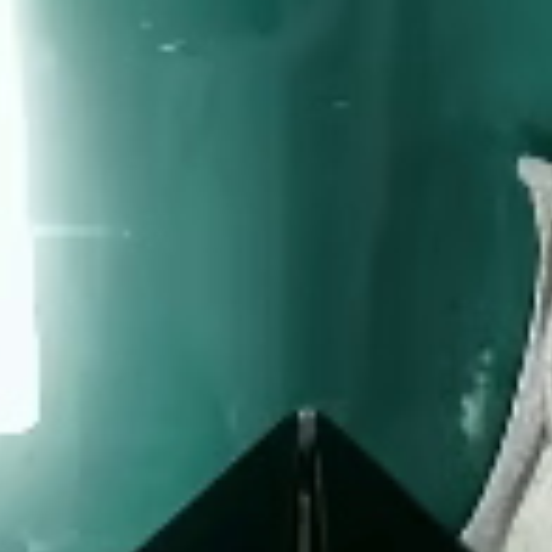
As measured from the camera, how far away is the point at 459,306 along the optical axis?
0.42 meters

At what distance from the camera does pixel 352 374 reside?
0.42 metres

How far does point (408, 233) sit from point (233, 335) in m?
0.06

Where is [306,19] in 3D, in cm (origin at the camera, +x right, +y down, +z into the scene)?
(0.9, -7.3, 38.5)

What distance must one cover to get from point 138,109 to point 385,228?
82 millimetres

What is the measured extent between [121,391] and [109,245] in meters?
0.05

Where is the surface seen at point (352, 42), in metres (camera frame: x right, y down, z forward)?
(0.022, -0.067, 0.388)

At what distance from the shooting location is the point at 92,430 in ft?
1.39

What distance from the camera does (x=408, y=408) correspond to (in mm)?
429

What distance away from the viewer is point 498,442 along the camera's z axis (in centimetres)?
43.5

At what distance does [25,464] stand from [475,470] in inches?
5.63

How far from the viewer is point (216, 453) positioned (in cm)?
42.9

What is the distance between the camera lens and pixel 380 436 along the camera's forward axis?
431 mm

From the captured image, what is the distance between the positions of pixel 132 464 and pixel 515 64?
0.559 ft

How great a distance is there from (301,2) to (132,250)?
89mm

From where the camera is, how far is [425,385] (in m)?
0.43

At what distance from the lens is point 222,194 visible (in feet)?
1.31

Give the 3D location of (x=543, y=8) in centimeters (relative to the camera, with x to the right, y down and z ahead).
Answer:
(7.8, -7.8, 38.9)
